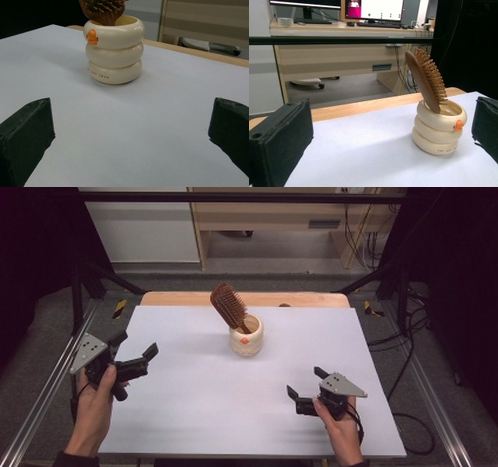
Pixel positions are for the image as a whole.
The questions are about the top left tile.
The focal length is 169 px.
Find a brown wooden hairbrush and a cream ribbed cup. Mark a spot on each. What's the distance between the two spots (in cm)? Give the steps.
Brown wooden hairbrush: at (103, 9), depth ~ 27.3 cm
Cream ribbed cup: at (113, 49), depth ~ 26.4 cm
Offset across the image ~ 6.9 cm
Depth offset = 27.3 - 26.4 = 0.9 cm
Total distance = sqrt(offset across the image**2 + depth offset**2) = sqrt(6.9**2 + 0.9**2) = 7.0 cm
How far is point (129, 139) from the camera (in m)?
0.21
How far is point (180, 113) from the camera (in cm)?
24.3
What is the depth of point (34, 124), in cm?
7.3
